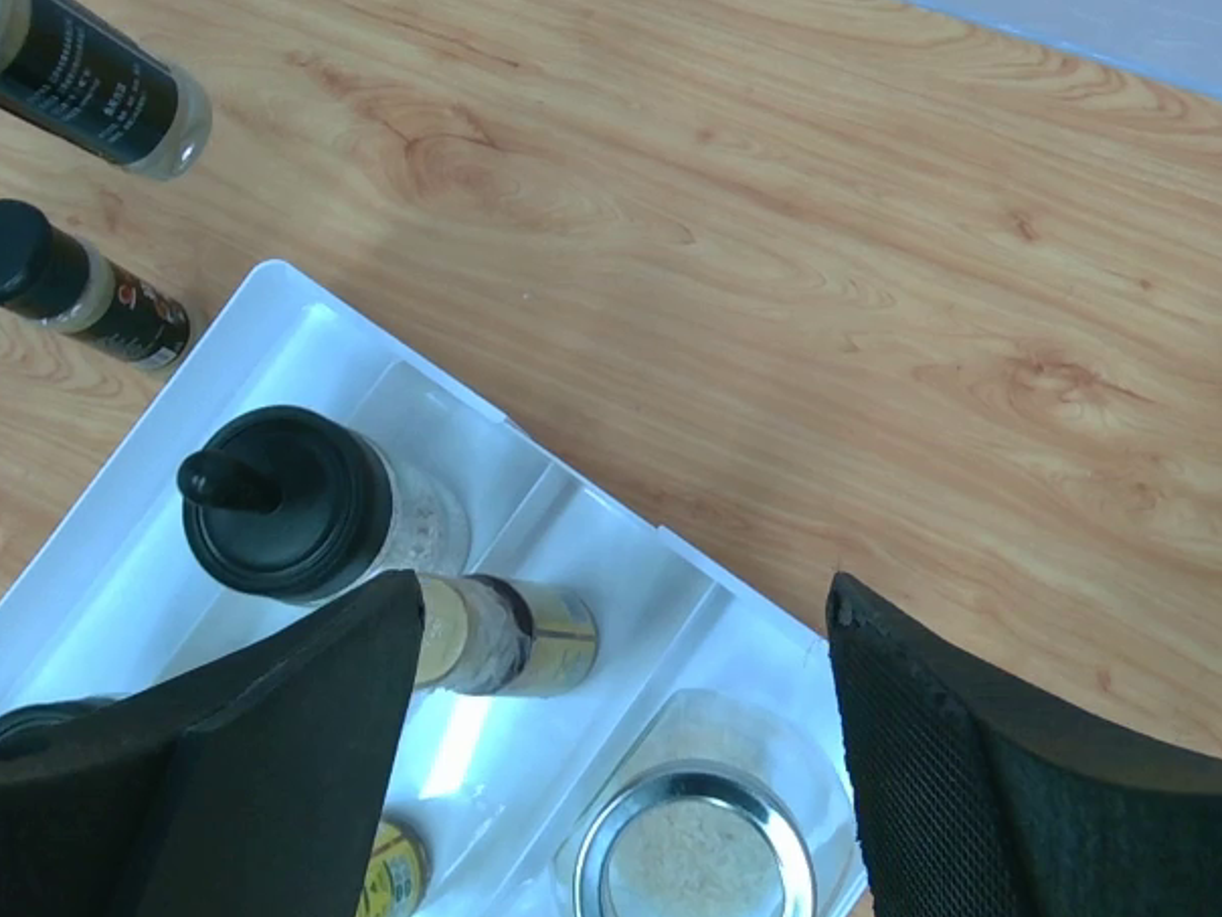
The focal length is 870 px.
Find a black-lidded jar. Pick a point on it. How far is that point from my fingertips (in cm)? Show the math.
Where the fingertips would meet: pixel (614, 591), depth ≈ 14.9 cm
Black-lidded jar: pixel (29, 270), depth ≈ 31.3 cm
Forward = object depth - fingertip depth = 31.3 - 14.9 = 16.4 cm
Right of the fingertips ≈ -21.9 cm
Down from the fingertips ≈ -9.4 cm
Distance = sqrt(forward^2 + right^2 + down^2) = sqrt(16.4^2 + (-21.9)^2 + (-9.4)^2) = 28.9 cm
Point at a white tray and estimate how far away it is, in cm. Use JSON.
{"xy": [112, 618], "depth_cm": 39.1}
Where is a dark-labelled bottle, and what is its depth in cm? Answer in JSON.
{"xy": [75, 81], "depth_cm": 23.9}
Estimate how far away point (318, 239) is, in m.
0.421
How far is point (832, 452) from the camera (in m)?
0.373
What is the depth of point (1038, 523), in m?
0.358
